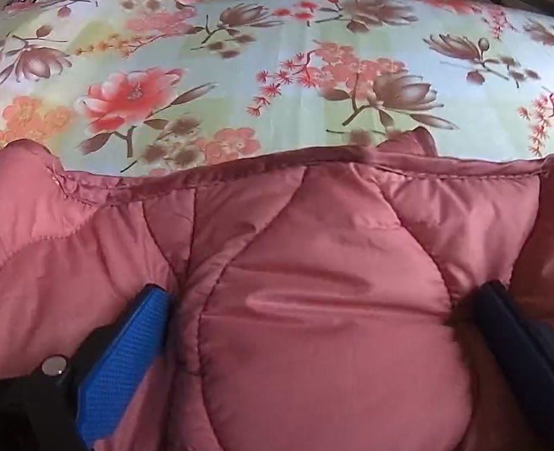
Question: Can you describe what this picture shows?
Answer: A gripper with blue-padded fingers is over a pink quilted padded item lying on a pale floral-patterned fabric.

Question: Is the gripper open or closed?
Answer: The gripper is open, with its two fingers spread wide apart.

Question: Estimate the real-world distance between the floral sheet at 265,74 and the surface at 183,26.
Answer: 0.129 metres

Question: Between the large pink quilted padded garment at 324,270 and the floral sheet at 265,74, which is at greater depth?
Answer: the floral sheet

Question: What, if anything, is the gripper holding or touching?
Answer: The gripper's fingers appear to be touching pink quilted fabric.

